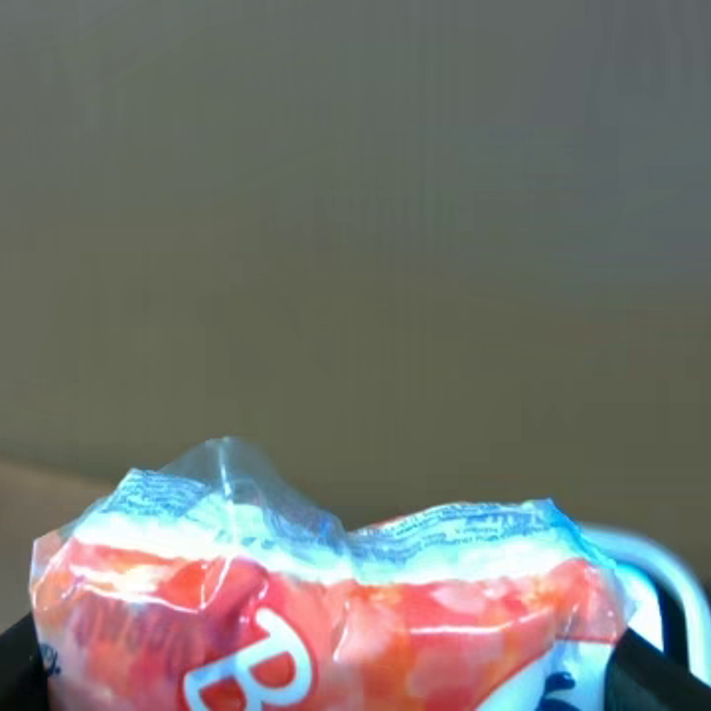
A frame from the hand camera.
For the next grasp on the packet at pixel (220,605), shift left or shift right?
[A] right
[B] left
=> [B]
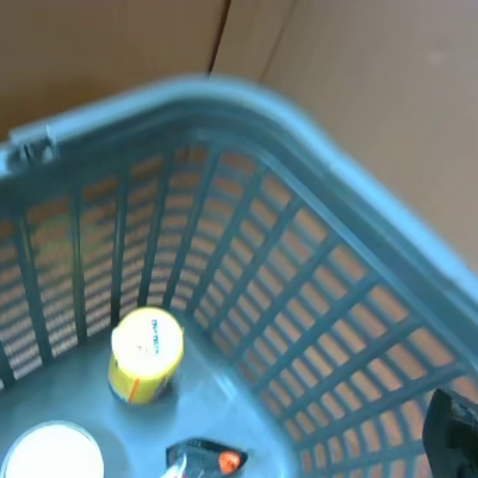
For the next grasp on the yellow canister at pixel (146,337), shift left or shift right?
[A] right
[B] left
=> [B]
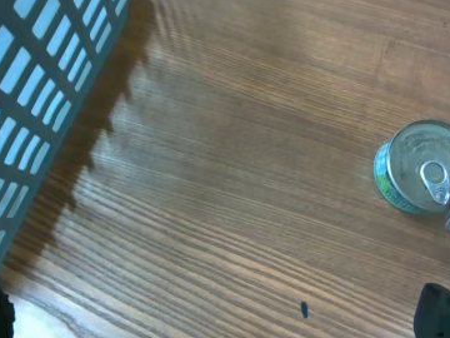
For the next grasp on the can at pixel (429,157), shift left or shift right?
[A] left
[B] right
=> [B]
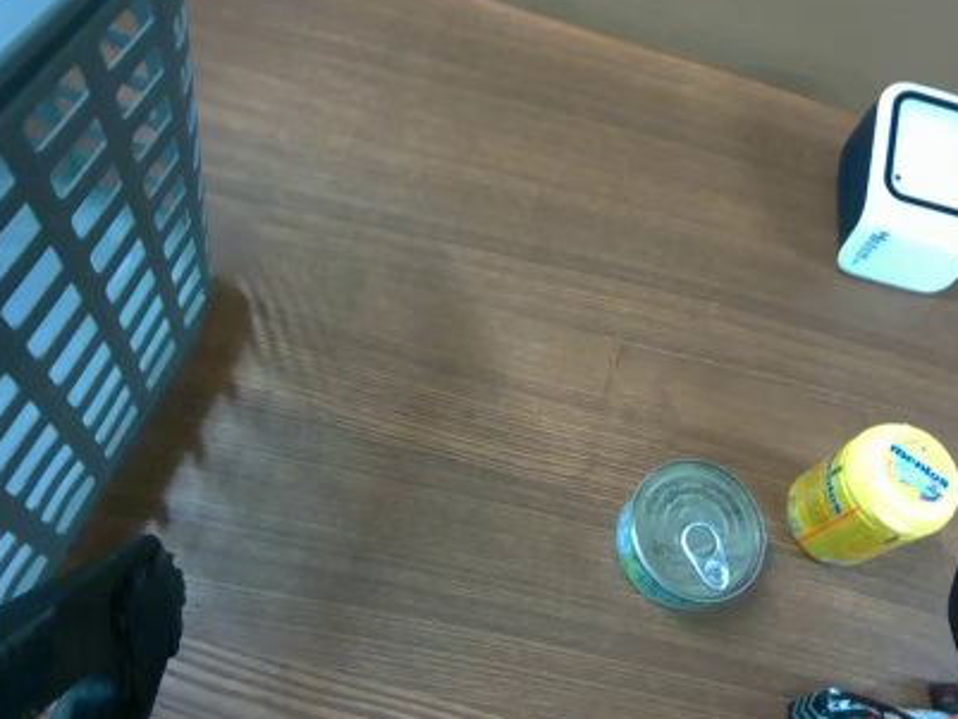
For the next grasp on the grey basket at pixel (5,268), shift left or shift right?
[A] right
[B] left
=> [B]
